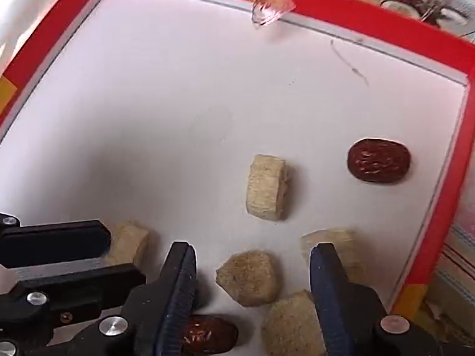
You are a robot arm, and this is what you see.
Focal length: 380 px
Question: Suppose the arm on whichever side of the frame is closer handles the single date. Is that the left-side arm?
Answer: No

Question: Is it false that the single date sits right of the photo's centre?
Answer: No

